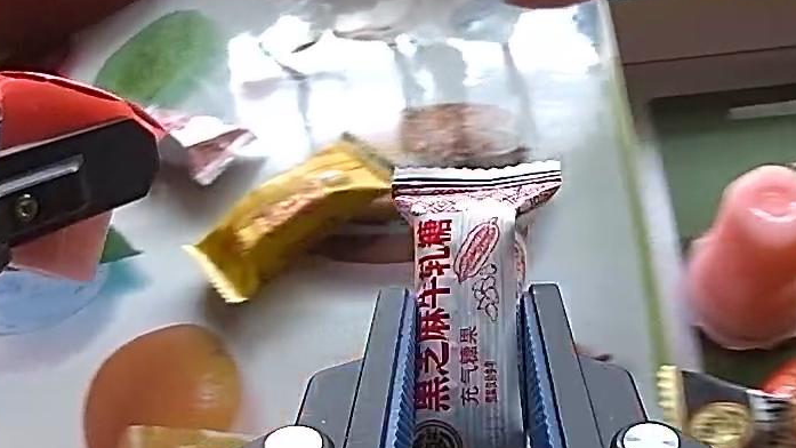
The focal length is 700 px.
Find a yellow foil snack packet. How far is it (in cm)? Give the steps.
Location: (292, 217)
Opposite edges: (205, 275), (383, 157)
Span in pixels = √((383 - 205)² + (275 - 157)²) = 214 px
True span ≈ 8.1 cm
Distance = focal length · true span / span in pixels = 700 · 8.1 / 214 = 26.5 cm
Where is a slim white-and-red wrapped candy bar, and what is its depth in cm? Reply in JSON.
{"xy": [469, 263], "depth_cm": 11.9}
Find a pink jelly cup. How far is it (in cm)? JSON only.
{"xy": [755, 263], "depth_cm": 17.7}
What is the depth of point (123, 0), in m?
0.44
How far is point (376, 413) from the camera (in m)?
0.09
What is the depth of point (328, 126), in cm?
30.5
